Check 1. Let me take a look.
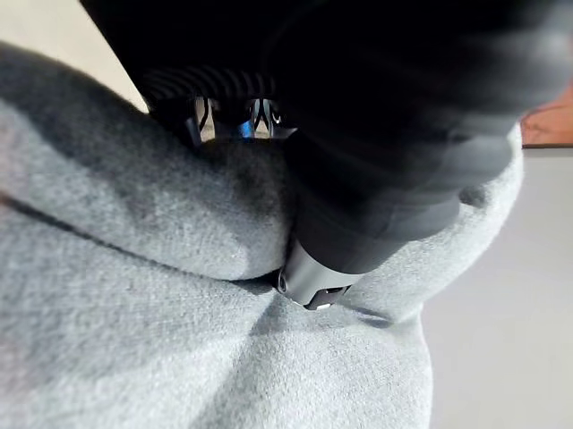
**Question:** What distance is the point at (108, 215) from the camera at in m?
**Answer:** approximately 0.06 m

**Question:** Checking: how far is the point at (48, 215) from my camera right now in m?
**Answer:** approximately 0.06 m

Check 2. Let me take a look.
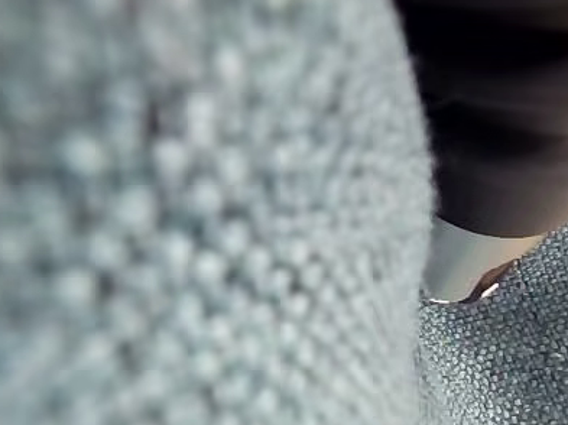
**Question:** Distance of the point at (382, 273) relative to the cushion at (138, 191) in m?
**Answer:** approximately 0.04 m

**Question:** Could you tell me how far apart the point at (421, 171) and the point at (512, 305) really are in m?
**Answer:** approximately 0.06 m

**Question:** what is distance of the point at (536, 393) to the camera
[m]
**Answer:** approximately 0.10 m

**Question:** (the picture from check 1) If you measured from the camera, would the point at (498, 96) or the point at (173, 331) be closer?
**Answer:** the point at (498, 96)

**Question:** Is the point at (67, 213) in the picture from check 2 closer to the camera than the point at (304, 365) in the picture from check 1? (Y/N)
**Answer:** Y

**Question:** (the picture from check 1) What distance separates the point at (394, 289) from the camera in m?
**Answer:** approximately 0.09 m

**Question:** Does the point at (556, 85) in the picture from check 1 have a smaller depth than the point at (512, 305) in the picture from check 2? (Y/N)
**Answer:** Y

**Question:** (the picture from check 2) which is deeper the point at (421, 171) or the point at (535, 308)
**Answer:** the point at (535, 308)

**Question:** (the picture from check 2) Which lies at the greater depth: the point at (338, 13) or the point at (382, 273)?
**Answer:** the point at (382, 273)

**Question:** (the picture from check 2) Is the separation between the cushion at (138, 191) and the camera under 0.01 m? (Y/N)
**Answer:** N

